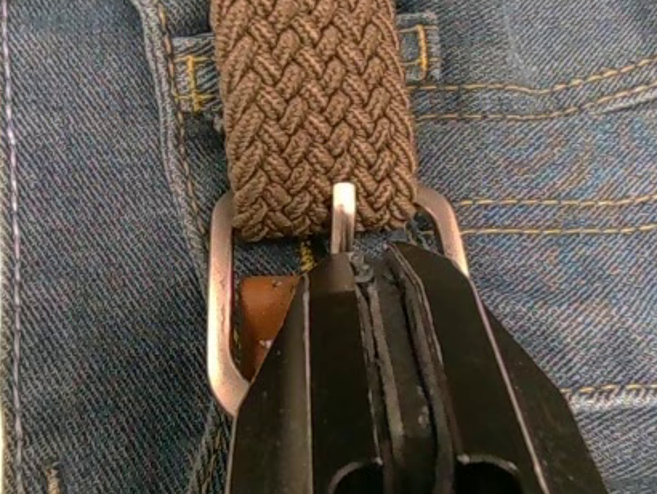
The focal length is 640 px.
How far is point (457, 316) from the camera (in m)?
0.071
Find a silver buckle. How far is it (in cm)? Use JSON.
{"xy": [226, 380], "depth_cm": 9.5}
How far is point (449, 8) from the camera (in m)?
0.138
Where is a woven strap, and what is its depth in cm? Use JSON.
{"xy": [316, 101], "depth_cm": 10.0}
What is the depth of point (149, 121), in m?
0.123
